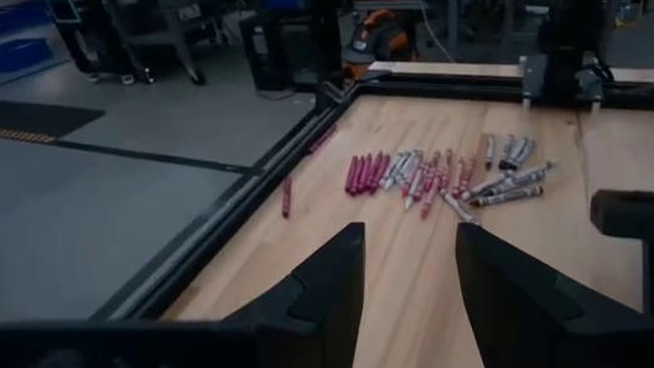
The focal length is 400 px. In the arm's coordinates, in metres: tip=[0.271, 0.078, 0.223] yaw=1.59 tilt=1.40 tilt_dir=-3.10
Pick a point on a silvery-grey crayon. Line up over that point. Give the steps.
Silvery-grey crayon: pixel (523, 193)
Where the gripper would land: below the image
Offset right in the image ≈ 0.140 m
Offset up in the image ≈ 0.321 m
Image right, in the arm's axes = (cos(yaw), sin(yaw)) = (cos(1.59), sin(1.59)) = (-0.019, 1.000)
Image up, in the arm's axes = (-sin(yaw), cos(yaw)) = (-1.000, -0.019)
Move = offset right · image right + offset up · image up = 0.140 · (-0.019, 1.000) + 0.321 · (-1.000, -0.019) = (-0.324, 0.134) m
Target = tip + move = (0.271, 0.078) + (-0.324, 0.134) = (-0.053, 0.212) m
Distance to move = √((-0.324)² + 0.134²) = 0.351 m
Lined up before the move (within 0.02 m)? 0.351 ≥ 0.02, so no
